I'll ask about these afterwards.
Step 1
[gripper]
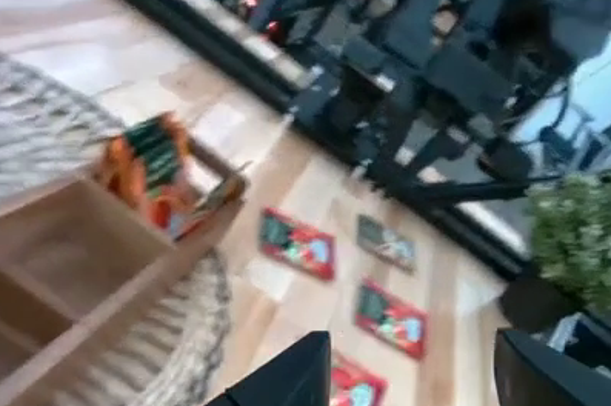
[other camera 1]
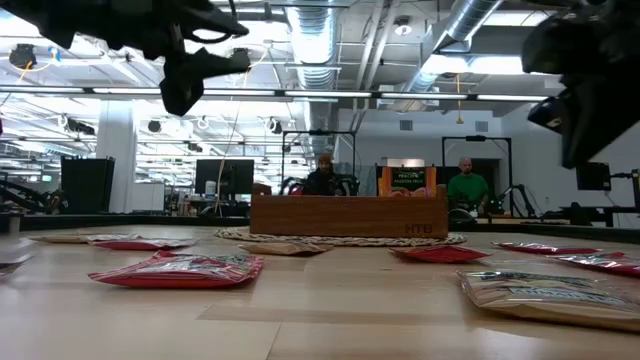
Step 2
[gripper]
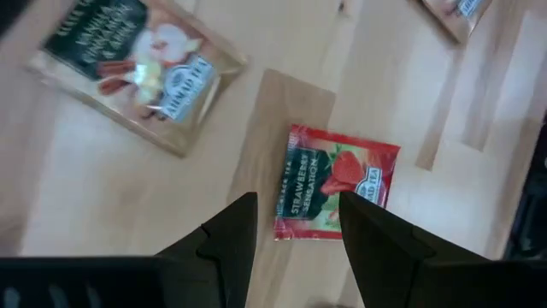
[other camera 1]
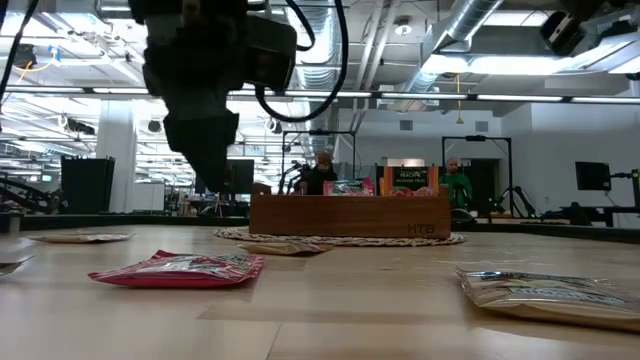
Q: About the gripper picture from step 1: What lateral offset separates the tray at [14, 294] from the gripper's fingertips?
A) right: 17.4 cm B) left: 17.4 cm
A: B
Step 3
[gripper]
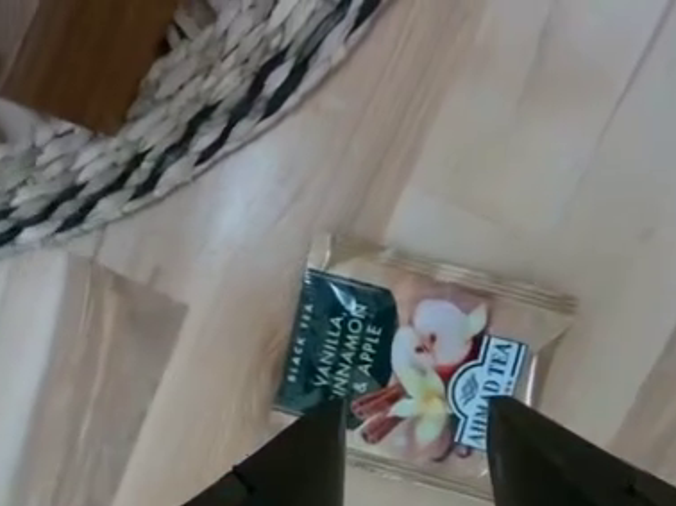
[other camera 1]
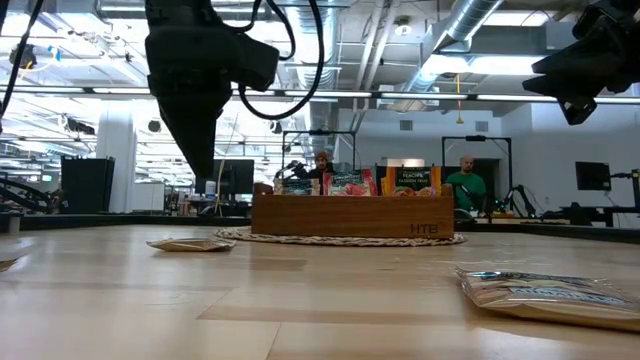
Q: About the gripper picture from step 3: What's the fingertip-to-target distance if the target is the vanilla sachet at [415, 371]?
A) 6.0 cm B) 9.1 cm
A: A
